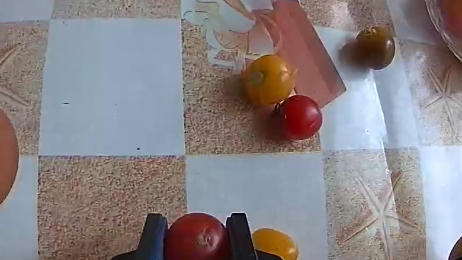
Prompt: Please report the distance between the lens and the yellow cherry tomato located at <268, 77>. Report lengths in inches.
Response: 6.0 inches

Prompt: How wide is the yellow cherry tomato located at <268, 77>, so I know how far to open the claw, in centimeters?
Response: 2.3 centimeters

